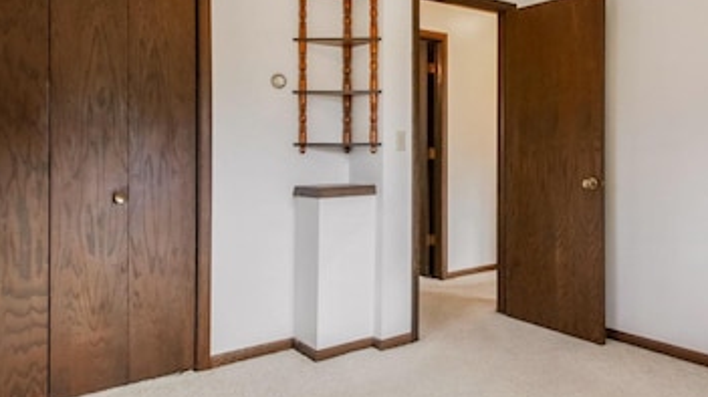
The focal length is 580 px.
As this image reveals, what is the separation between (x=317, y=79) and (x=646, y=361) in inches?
92.6

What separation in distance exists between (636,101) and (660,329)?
49.8 inches

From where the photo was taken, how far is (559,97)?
329cm

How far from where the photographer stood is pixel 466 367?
2958mm

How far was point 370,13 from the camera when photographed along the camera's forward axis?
126 inches

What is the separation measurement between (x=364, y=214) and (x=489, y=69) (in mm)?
2405

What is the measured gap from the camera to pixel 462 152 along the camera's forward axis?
495cm

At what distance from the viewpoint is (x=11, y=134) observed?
2731mm

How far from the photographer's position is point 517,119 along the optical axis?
143 inches

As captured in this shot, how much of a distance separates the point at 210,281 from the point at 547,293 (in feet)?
6.33

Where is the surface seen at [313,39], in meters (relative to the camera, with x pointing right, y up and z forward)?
(-0.21, 0.89, 3.25)

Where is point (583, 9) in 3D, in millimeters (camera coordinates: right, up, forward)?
(1317, 1089, 3067)

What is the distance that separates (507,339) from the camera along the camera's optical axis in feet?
11.0

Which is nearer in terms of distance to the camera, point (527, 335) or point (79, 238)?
point (79, 238)

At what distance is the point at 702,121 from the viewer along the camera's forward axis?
2683 mm

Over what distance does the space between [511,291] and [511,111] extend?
1.19 metres

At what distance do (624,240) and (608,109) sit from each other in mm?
770

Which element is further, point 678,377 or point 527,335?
point 527,335

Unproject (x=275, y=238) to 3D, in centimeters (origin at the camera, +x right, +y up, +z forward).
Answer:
(-40, -21, 333)

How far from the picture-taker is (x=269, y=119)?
3.24 m

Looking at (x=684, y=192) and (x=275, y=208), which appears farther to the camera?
(x=275, y=208)
